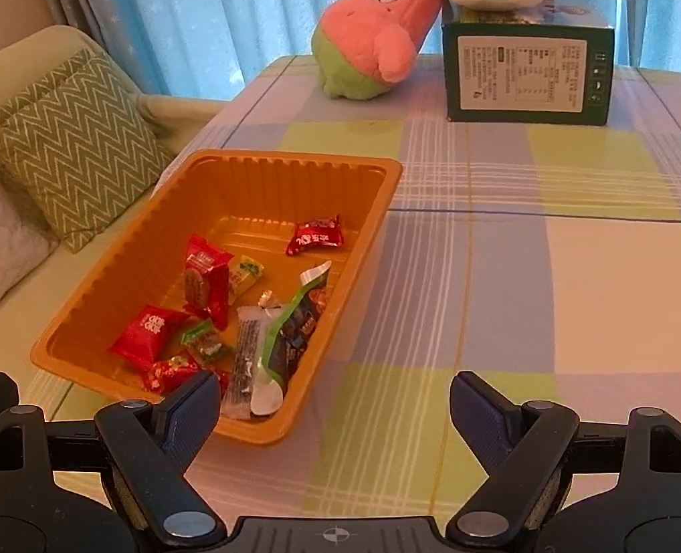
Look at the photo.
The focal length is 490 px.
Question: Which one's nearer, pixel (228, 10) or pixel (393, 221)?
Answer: Pixel (393, 221).

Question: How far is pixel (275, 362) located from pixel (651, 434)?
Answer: Roughly 9.4 inches.

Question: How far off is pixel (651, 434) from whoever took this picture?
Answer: Roughly 3.0 inches.

